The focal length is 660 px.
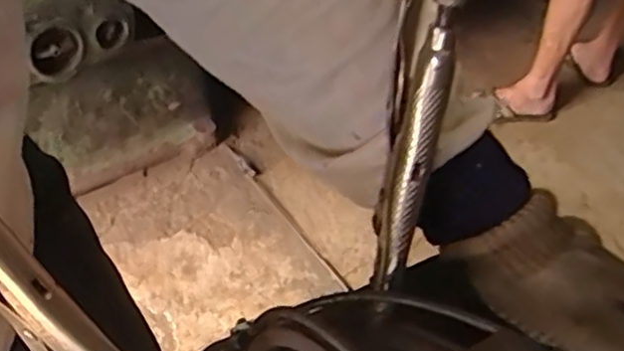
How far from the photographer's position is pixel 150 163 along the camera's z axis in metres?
1.60

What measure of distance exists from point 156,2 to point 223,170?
1291 mm

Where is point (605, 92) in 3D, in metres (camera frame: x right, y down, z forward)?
(0.766, -0.216, 1.832)

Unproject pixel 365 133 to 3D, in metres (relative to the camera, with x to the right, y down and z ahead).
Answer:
(0.026, -0.021, 0.334)

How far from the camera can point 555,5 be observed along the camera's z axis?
155.2cm

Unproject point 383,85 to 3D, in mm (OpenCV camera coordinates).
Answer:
(34, -43, 324)

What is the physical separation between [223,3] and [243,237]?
1.18 metres

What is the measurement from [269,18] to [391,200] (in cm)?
10.2

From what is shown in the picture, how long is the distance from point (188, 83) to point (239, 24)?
4.158 ft

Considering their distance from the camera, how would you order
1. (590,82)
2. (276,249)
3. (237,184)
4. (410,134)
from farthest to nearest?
1. (590,82)
2. (237,184)
3. (276,249)
4. (410,134)

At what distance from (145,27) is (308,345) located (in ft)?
3.76

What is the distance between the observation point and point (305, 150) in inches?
14.61

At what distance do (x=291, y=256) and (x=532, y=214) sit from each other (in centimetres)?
111.0

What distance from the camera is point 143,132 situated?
1570 millimetres

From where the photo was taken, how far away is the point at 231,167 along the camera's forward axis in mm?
1594

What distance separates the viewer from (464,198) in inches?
14.33

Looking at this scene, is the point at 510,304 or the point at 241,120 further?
the point at 241,120

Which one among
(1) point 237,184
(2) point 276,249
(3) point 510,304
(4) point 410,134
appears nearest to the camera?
(4) point 410,134

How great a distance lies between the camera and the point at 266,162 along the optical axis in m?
1.63

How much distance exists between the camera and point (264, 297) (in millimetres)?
1355

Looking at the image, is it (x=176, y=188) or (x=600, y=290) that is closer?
(x=600, y=290)

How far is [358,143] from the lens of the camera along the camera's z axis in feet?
1.11
